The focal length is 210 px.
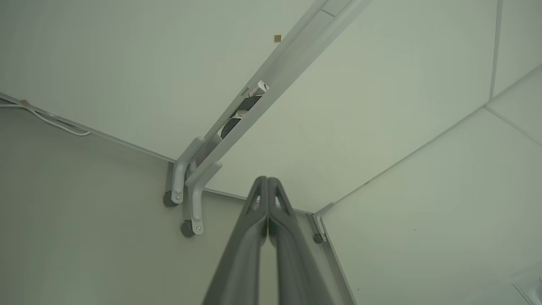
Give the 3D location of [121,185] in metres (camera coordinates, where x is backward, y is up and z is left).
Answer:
(-0.683, -0.077, 0.501)

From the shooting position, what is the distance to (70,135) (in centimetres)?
67.8

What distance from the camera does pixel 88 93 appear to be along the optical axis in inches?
23.45

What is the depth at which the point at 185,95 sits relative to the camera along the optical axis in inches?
26.48

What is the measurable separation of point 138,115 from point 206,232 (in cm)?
47.3

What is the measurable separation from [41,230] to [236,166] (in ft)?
1.967

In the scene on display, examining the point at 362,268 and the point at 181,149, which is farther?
the point at 362,268

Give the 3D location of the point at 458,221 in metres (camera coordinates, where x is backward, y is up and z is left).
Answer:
(-0.861, -0.253, -0.802)

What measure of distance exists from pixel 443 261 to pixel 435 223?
158mm

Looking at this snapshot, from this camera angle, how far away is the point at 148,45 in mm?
550

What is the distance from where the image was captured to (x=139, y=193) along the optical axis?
0.704 meters

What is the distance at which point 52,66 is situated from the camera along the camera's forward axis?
51.7 centimetres

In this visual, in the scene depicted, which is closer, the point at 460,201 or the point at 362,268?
the point at 460,201

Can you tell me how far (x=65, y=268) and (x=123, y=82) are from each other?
0.506 meters

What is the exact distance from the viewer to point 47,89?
55.0 centimetres

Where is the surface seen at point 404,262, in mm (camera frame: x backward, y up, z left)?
(-957, -470, -626)

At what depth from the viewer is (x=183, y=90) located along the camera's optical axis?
0.665 meters

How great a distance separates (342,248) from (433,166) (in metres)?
0.632

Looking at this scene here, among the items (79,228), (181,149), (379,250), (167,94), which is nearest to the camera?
(79,228)

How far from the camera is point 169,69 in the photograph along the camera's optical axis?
608 mm

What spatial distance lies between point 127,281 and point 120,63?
1.920 feet

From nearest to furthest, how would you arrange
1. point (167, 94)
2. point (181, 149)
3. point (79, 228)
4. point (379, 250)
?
point (79, 228) < point (167, 94) < point (181, 149) < point (379, 250)

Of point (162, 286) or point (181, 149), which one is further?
point (181, 149)
